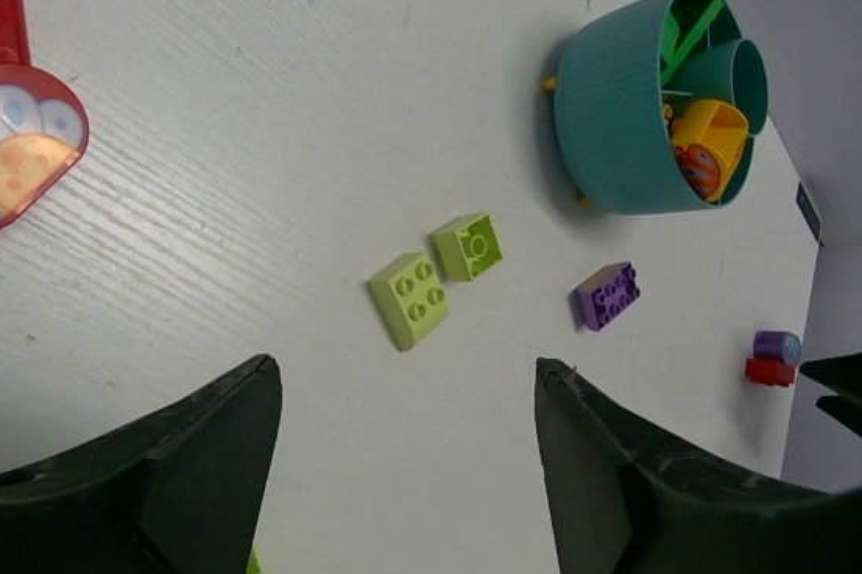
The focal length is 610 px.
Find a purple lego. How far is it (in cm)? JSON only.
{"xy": [607, 292], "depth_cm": 45.8}
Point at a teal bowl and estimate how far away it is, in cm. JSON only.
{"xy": [611, 128], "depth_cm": 39.0}
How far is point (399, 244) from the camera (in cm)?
35.2
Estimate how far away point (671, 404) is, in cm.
57.0
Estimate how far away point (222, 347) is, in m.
0.282
